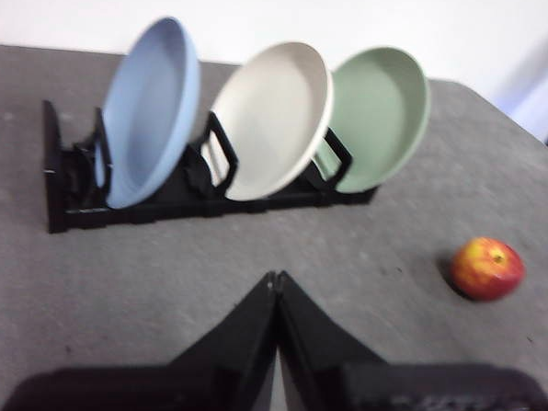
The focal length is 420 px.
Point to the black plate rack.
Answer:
(68, 191)

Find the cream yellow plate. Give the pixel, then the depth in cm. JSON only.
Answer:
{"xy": [274, 118], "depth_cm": 51.2}

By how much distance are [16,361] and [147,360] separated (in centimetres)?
9.7

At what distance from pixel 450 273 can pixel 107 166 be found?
42.8cm

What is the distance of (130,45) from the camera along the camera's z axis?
28.45 inches

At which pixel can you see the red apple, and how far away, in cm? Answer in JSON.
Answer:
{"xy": [487, 268], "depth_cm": 47.6}

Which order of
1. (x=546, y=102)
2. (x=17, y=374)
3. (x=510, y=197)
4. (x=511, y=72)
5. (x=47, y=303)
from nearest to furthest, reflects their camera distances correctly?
(x=17, y=374) → (x=47, y=303) → (x=510, y=197) → (x=511, y=72) → (x=546, y=102)

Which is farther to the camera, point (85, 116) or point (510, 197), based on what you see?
point (510, 197)

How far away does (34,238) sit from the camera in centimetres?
40.4

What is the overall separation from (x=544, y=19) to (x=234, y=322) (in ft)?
4.464

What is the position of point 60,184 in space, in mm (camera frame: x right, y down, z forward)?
(-194, -19, 382)

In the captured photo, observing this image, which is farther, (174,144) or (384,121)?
(384,121)

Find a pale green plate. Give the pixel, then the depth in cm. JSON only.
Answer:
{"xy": [380, 117], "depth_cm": 56.0}

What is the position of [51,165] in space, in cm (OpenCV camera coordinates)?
(-19.4, -3.5, 36.8)

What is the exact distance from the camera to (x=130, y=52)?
1.544ft

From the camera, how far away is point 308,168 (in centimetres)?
58.6

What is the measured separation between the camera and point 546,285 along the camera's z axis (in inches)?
22.80

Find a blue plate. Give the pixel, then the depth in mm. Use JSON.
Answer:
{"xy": [151, 108], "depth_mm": 456}

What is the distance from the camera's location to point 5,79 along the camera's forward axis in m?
0.572

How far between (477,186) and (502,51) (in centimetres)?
63.0

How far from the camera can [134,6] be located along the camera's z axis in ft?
2.236

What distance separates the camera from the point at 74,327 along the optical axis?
13.91 inches
